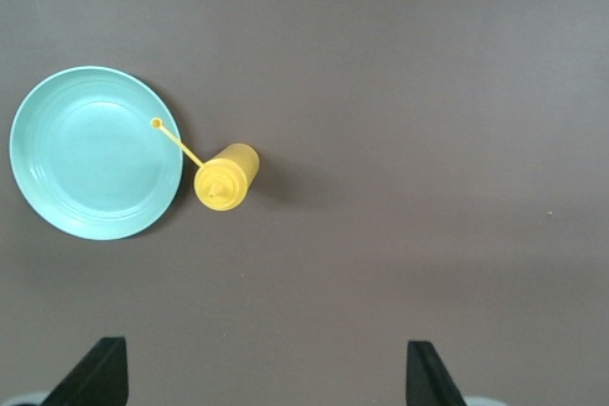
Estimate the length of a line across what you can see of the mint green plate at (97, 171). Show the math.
True size ≈ 19.8 cm
Edge pixels: (96, 67), (96, 239)
Apparent size = 239 - 67 = 172 px
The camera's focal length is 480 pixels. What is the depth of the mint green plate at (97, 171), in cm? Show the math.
Depth = focal length · true size / apparent size = 480 · 19.8 / 172 = 55.3 cm
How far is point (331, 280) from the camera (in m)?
0.589
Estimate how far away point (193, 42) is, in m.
0.545
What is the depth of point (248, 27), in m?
0.541
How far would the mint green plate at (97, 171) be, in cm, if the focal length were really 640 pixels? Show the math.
Depth = focal length · true size / apparent size = 640 · 19.8 / 172 = 73.7 cm
